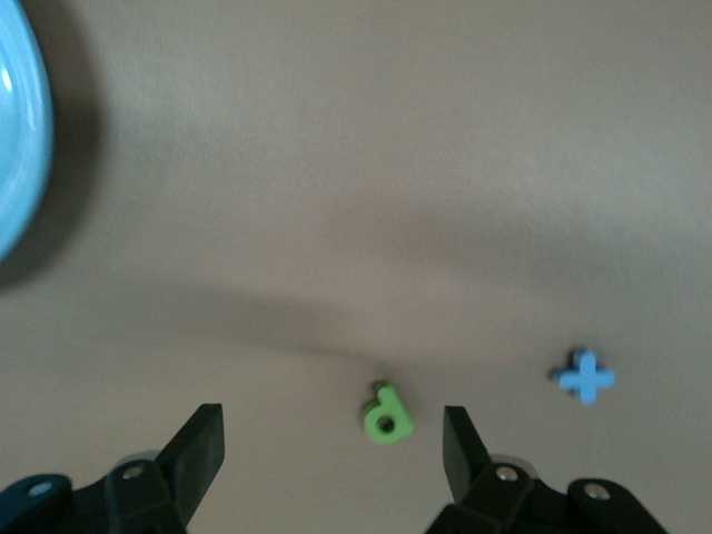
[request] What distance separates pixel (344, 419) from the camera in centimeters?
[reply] 24.2
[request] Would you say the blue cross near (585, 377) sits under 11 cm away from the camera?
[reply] no
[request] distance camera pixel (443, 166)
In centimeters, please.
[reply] 21.2
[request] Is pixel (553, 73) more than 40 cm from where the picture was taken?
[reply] no
